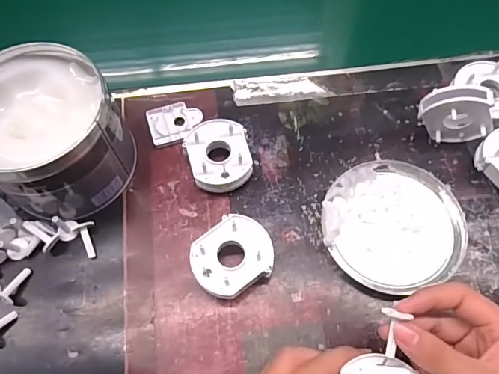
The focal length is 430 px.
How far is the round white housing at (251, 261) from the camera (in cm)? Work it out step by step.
Opposite edges: (196, 279), (268, 232)
True span ≈ 7.6 cm
Apparent span = √((268 - 196)² + (279 - 232)²) = 86 px
Depth = focal length × true span / apparent span = 430 × 7.6 / 86 = 38.0 cm
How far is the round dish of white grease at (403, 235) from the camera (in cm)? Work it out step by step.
Opposite edges: (321, 227), (466, 227)
True span ≈ 13.5 cm
Apparent span = 466 - 321 = 145 px
Depth = focal length × true span / apparent span = 430 × 13.5 / 145 = 40.0 cm
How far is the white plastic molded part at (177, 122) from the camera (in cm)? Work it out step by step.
Opposite edges: (149, 130), (203, 115)
True span ≈ 5.9 cm
Apparent span = √((203 - 149)² + (130 - 115)²) = 56 px
Depth = focal length × true span / apparent span = 430 × 5.9 / 56 = 45.3 cm
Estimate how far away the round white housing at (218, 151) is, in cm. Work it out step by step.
Opposite edges: (217, 118), (217, 193)
True span ≈ 7.4 cm
Apparent span = 193 - 118 = 75 px
Depth = focal length × true span / apparent span = 430 × 7.4 / 75 = 42.4 cm
